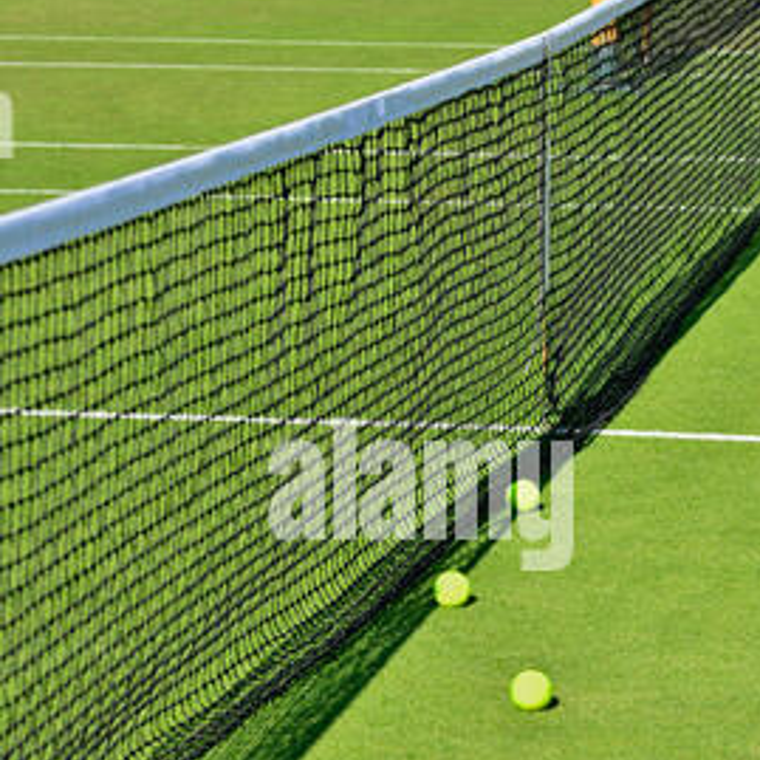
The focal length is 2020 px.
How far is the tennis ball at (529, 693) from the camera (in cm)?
673.8
